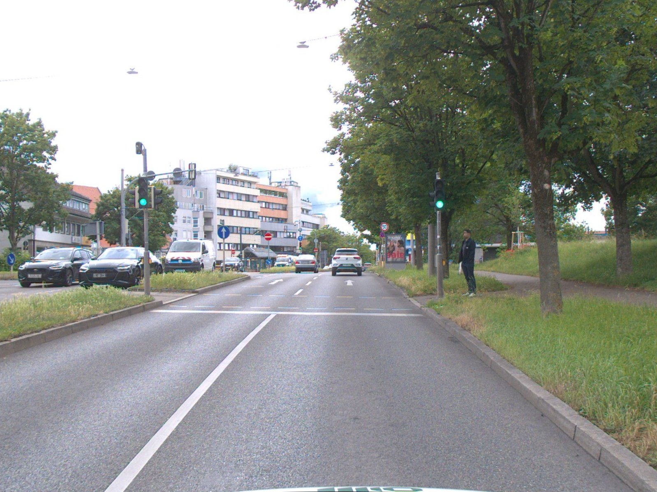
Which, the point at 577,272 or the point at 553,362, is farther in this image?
the point at 577,272

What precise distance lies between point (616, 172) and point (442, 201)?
18.3ft

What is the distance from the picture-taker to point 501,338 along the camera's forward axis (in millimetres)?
8781

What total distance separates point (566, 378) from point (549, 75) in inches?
250

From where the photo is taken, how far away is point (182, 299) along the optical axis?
1848 centimetres

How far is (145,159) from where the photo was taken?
19.2 metres

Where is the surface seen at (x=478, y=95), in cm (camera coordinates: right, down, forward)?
(285, -274, 1257)

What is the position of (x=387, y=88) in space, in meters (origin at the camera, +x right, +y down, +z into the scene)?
(1.19, -3.04, 13.38)

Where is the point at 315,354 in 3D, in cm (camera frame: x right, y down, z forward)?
(-17, 145, 926)

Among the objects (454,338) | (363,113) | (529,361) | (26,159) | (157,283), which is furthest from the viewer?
(26,159)

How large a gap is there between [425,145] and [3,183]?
48.0m

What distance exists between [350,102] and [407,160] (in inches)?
121

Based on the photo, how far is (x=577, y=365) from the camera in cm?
683

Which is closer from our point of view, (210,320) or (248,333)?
(248,333)

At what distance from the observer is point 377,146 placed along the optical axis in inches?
854

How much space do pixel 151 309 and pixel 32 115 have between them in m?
48.3

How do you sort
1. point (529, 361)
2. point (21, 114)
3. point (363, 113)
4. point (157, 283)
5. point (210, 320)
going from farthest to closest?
point (21, 114)
point (363, 113)
point (157, 283)
point (210, 320)
point (529, 361)

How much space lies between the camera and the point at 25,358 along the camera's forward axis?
8882mm

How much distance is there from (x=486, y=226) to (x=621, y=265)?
2692 centimetres

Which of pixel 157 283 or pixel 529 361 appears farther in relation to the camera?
pixel 157 283

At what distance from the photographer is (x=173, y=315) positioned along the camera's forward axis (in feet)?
47.9

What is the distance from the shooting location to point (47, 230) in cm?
5970

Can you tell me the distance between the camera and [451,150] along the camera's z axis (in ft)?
72.4
